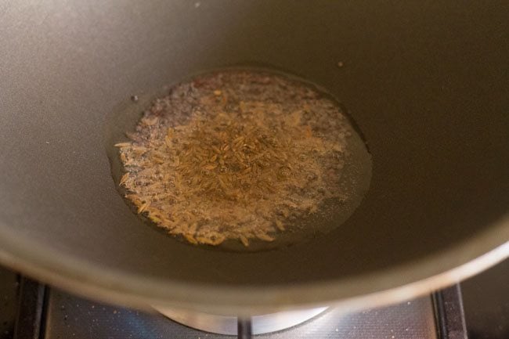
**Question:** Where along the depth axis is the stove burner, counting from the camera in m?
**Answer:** The depth is 0.282 m.

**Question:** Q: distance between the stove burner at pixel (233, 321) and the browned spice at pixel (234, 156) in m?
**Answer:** Around 0.081 m, point to point.

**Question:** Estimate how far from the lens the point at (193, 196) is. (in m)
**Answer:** Close to 0.322 m.

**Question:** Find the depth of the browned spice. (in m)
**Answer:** The depth is 0.338 m.

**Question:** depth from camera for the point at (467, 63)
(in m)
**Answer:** 0.315 m or so.

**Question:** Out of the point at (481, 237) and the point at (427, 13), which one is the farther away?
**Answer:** Farther: the point at (427, 13)

